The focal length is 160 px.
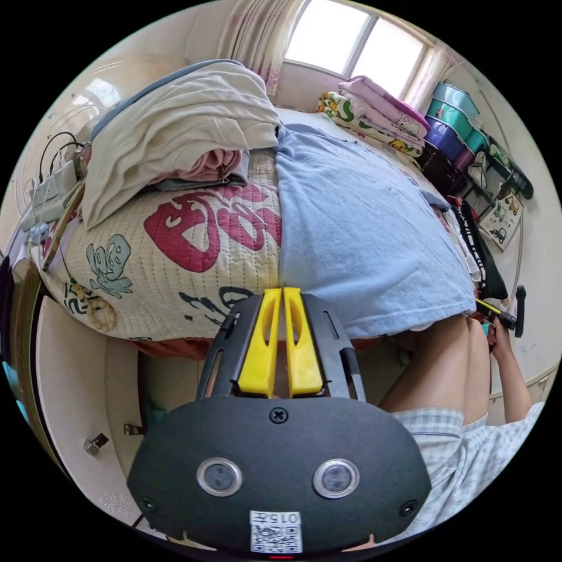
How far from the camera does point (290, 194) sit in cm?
22.0

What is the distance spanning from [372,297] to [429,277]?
164 mm

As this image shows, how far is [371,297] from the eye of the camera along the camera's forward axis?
16.8 cm

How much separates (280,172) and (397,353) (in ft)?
3.013

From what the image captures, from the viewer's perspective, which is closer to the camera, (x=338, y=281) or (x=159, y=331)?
(x=338, y=281)

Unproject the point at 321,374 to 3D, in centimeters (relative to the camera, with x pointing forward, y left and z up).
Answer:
(6.6, -1.7, -3.9)

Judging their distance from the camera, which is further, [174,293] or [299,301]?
[174,293]

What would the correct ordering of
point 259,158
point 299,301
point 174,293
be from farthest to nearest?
point 259,158 → point 174,293 → point 299,301

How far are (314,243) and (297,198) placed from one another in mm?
81

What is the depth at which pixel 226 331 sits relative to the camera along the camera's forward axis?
85 millimetres

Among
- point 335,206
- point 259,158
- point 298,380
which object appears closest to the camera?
point 298,380

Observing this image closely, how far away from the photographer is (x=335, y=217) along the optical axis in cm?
21.7

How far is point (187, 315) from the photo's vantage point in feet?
0.658

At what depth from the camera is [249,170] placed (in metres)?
0.279

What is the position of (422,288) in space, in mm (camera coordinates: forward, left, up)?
(195, -212, -3)

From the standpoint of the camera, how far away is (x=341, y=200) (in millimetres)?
241

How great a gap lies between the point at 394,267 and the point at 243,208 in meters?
0.220

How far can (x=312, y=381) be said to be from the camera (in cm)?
6.2

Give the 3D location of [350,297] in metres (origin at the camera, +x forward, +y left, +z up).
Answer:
(0.168, -0.073, -0.012)

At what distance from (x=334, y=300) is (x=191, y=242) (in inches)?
6.47

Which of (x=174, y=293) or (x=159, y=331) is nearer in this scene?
(x=174, y=293)

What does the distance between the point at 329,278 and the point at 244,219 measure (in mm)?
128

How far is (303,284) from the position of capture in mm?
176
